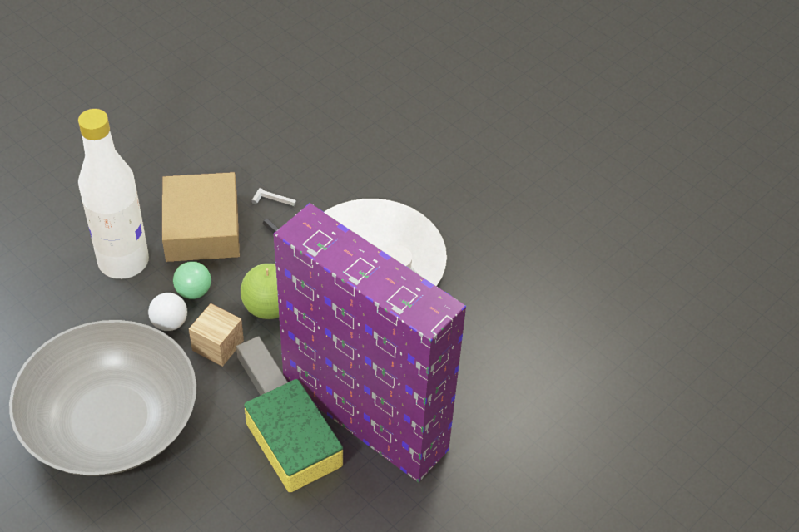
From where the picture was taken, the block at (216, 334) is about 139 centimeters away.
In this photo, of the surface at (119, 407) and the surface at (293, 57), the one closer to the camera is the surface at (119, 407).
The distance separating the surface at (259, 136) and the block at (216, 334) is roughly 35 centimeters.
